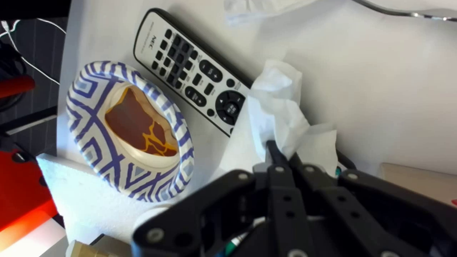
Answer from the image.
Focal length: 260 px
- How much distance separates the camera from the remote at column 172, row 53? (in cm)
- Roughly 20.5 centimetres.
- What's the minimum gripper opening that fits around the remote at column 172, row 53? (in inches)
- Roughly 1.9 inches.
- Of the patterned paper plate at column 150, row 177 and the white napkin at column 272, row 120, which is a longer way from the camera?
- The patterned paper plate.
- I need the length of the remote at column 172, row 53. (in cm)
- Roughly 10.4 centimetres.
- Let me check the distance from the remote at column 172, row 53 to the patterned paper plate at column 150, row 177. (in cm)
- Roughly 14.3 centimetres.
